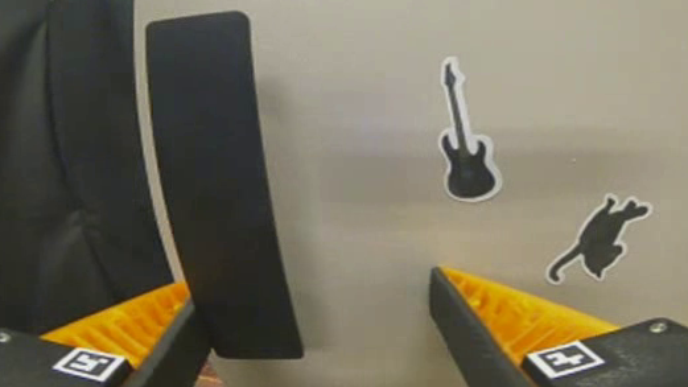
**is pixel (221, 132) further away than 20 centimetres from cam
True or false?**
false

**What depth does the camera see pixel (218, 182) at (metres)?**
0.110

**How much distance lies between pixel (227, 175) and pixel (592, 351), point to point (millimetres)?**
112

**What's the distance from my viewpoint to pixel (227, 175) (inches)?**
4.3

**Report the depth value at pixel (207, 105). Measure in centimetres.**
10.4

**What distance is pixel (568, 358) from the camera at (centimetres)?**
7.3

